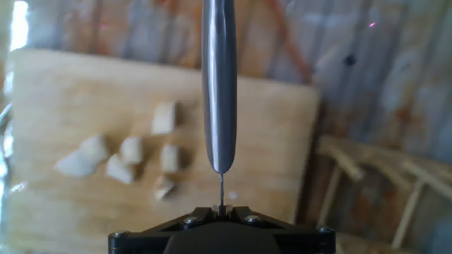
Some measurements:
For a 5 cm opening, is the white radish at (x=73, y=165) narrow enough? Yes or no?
Yes
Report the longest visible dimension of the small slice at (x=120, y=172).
Roughly 3.5 cm
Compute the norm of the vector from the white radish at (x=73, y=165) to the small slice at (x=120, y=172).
Roughly 5.8 cm
